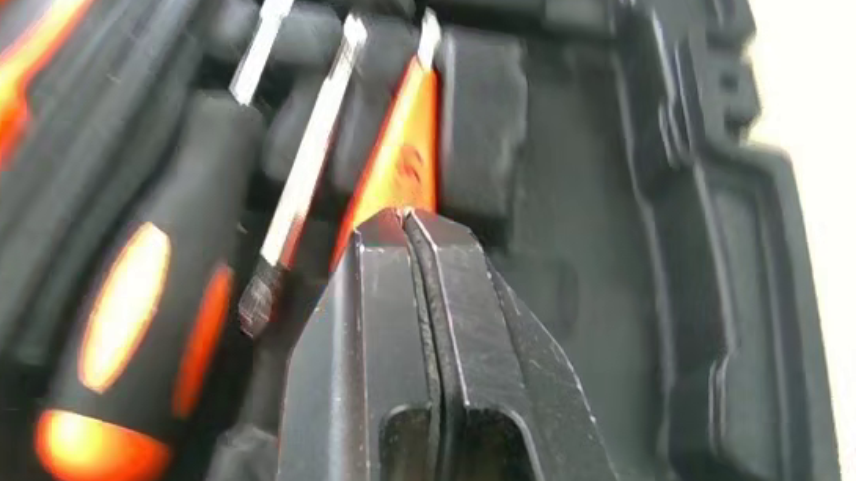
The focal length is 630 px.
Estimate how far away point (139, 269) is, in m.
0.116
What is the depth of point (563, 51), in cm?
17.9
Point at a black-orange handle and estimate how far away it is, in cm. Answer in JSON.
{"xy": [131, 373], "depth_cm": 10.7}
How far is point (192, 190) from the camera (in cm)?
12.9
